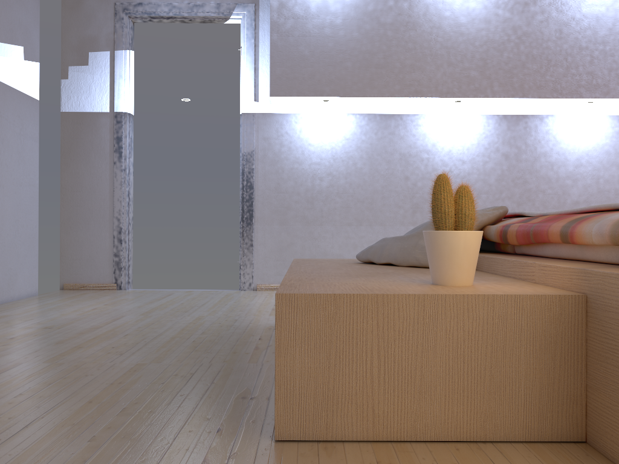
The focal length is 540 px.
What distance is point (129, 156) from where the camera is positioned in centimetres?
397

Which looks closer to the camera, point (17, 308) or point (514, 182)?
point (17, 308)

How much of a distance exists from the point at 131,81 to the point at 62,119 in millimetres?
571

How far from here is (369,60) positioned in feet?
12.2

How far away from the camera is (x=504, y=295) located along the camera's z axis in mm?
1106

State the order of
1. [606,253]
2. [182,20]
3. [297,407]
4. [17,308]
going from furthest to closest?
[182,20], [17,308], [606,253], [297,407]

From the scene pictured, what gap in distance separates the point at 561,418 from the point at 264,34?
3490mm

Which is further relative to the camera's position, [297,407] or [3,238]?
[3,238]

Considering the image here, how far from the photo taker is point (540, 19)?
12.2 ft

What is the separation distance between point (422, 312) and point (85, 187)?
344 centimetres

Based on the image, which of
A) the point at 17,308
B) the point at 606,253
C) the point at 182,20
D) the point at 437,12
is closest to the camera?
the point at 606,253

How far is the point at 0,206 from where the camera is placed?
315cm

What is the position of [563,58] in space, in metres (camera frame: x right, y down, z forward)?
(1.77, -1.21, 3.73)

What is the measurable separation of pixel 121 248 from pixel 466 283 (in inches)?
125

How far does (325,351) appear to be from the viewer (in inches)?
43.5

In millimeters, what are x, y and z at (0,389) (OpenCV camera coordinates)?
(-840, 429, 1460)

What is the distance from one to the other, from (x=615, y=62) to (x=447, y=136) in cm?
123

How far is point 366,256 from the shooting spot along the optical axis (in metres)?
2.16

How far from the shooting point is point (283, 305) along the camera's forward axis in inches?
43.4

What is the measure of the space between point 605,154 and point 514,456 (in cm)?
356

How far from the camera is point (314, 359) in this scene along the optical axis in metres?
1.10

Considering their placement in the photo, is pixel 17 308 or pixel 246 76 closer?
pixel 17 308

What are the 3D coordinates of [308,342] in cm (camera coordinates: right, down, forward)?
(0, 23, 110)
